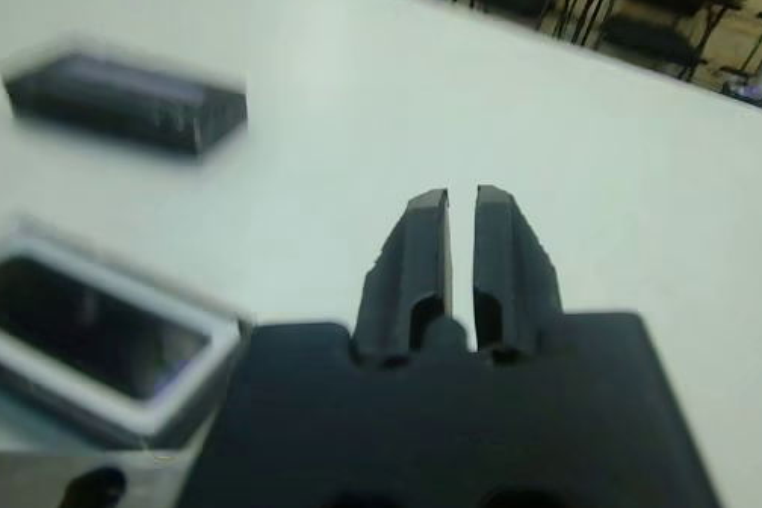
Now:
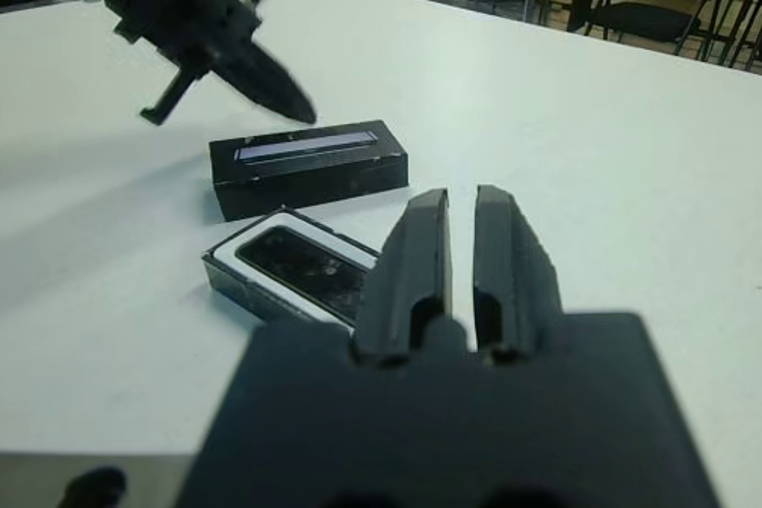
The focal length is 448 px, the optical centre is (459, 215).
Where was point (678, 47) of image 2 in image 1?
[537, 23]
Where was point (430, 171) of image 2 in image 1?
[256, 160]
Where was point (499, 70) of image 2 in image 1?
[350, 37]
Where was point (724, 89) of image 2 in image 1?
[576, 71]
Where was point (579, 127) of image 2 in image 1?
[436, 108]
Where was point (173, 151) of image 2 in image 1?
out of view
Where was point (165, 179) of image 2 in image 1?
out of view
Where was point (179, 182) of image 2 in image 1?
out of view
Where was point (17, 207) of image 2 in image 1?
out of view
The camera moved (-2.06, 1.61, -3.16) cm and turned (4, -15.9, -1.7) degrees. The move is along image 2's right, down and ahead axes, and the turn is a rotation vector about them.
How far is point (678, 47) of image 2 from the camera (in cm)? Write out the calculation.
Match in image 1: (537, 23)
Lens distortion: small
With the camera's turn undone = (537, 23) rotated by (-4, 15.9, 1.7) degrees = (677, 48)
Disparity in x = 677 - 678 = -1 px, too small to triangulate
Depth by eye ≈ 228.4 cm
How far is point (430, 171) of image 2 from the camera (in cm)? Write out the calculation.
Match in image 1: (256, 160)
Lens distortion: small
With the camera's turn undone = (256, 160) rotated by (-4, 15.9, 1.7) degrees = (394, 191)
Disparity in x = 394 - 430 = -36 px
Pixels from centre = 394 - 459 = -65 px
Depth = (focal length * move right - pixels from centre * move ahead) / disparity = (448 * (-2.06) - (-65) * (-3.16)) / (-36) = (-922.88 - 205.4) / (-36) = -1128.28 / (-36) = 31.3 cm
